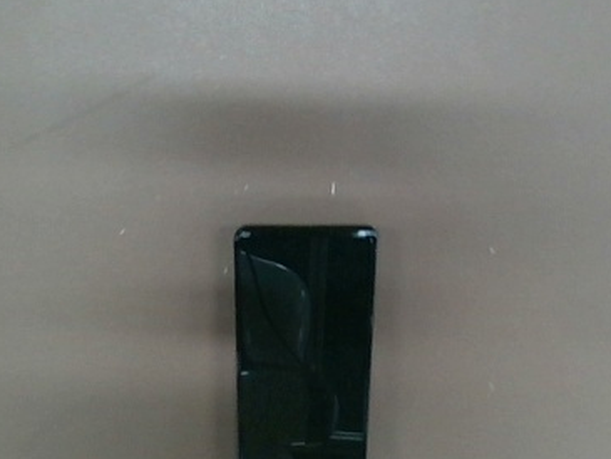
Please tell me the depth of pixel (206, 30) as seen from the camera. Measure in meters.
0.304 m.
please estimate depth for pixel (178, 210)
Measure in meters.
0.328 m.
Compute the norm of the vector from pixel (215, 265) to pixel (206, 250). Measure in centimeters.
0.9 cm.
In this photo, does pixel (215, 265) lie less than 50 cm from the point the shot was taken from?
Yes.
